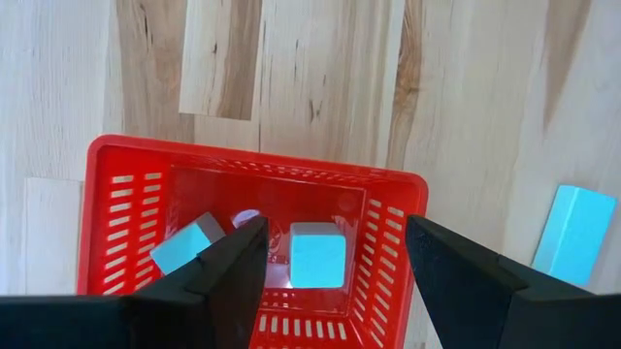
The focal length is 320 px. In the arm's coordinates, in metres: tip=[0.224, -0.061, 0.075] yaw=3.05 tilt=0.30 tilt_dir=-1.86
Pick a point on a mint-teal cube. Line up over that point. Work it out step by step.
Mint-teal cube: pixel (317, 261)
Going straight down, the gripper lands at: (320, 200)
Error right in the image ≈ -0.004 m
Error up in the image ≈ -0.029 m
Image right, in the arm's axes = (cos(yaw), sin(yaw)) = (cos(3.05), sin(3.05)) = (-0.996, 0.091)
Image up, in the arm's axes = (-sin(yaw), cos(yaw)) = (-0.091, -0.996)
Move = error right * image right + error up * image up = -0.004 * (-0.996, 0.091) + (-0.029) * (-0.091, -0.996) = (0.007, 0.029) m
Target = tip + move = (0.224, -0.061) + (0.007, 0.029) = (0.231, -0.032) m
Distance to move = sqrt(0.007^2 + 0.029^2) = 0.030 m
Lined up already (within 0.02 m)? 0.030 >= 0.02, so no
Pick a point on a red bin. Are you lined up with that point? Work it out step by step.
Red bin: pixel (110, 184)
Going straight down, the gripper lands at: (320, 200)
Error right in the image ≈ -0.102 m
Error up in the image ≈ 0.015 m
Image right, in the arm's axes = (cos(yaw), sin(yaw)) = (cos(3.05), sin(3.05)) = (-0.996, 0.091)
Image up, in the arm's axes = (-sin(yaw), cos(yaw)) = (-0.091, -0.996)
Move = error right * image right + error up * image up = -0.102 * (-0.996, 0.091) + 0.015 * (-0.091, -0.996) = (0.100, -0.024) m
Target = tip + move = (0.224, -0.061) + (0.100, -0.024) = (0.324, -0.085) m
Distance to move = sqrt(0.100^2 + (-0.024)^2) = 0.103 m
Lined up (within 0.02 m)? 0.103 >= 0.02, so no
